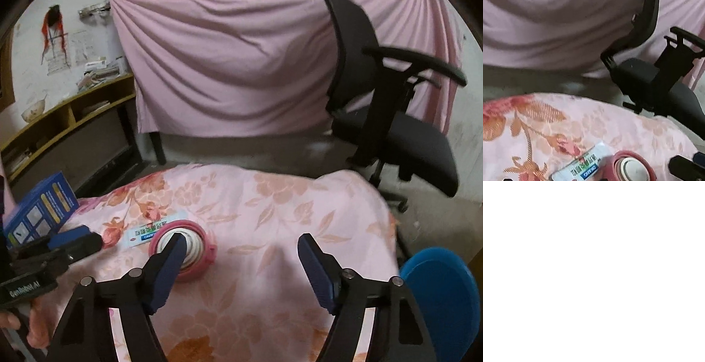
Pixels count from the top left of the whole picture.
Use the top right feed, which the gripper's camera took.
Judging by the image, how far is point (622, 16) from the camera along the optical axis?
92.0 cm

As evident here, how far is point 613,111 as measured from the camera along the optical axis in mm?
264

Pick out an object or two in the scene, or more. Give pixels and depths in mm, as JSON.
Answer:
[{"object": "small white sachet", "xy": [578, 172], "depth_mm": 160}, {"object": "pink screw cap", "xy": [631, 178], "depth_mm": 164}]

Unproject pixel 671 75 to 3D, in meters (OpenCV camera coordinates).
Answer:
(0.222, -0.050, 0.522)

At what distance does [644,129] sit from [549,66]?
763mm

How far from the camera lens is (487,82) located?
93.4 cm

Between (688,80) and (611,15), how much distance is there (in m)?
0.624

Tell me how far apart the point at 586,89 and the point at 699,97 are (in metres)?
0.976

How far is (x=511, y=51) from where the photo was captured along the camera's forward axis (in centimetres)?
83.9

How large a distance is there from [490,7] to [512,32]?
162 mm

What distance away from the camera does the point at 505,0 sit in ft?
2.376

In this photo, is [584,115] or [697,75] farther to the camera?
[697,75]

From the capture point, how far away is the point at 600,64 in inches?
39.96

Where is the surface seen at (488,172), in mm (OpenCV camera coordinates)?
(-78, 59, 117)

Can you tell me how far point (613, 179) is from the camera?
0.161 metres

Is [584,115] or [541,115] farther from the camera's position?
[584,115]

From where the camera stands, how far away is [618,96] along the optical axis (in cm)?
118.8

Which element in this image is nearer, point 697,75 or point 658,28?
point 658,28
